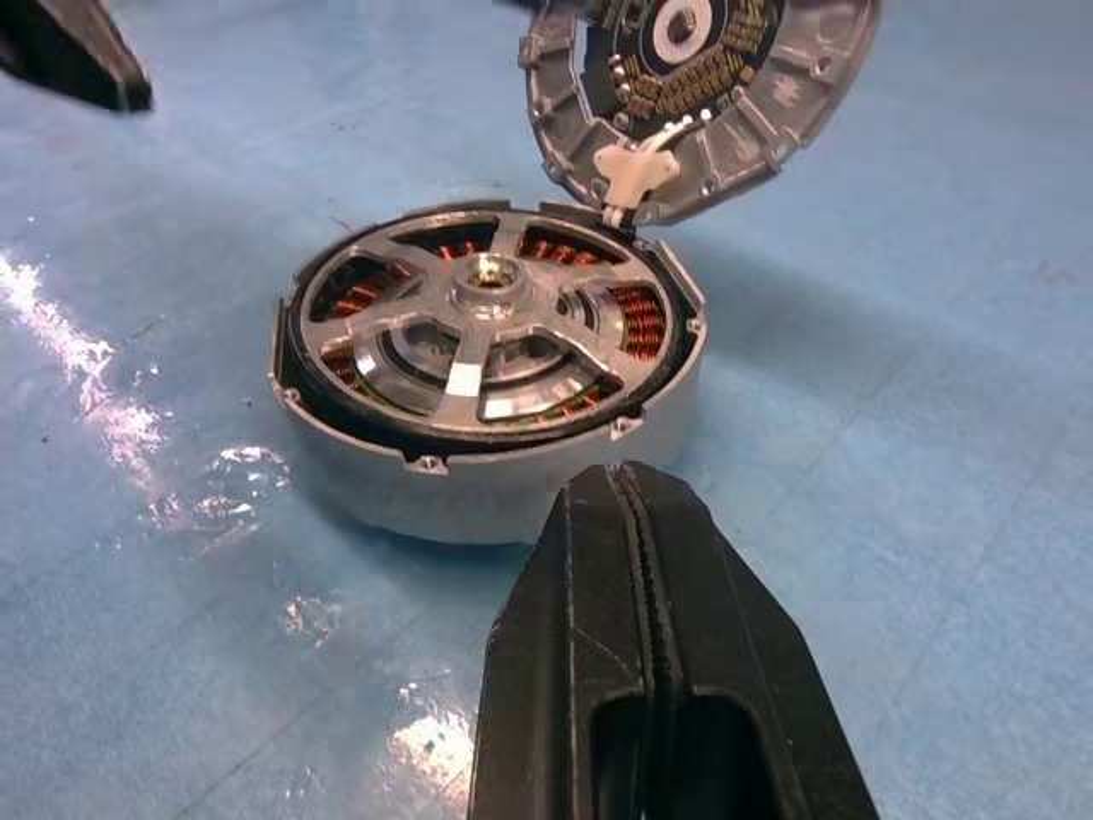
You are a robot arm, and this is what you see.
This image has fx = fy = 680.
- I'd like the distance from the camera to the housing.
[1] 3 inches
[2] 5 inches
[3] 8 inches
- [2]
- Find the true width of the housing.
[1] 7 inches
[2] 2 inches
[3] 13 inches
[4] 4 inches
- [4]
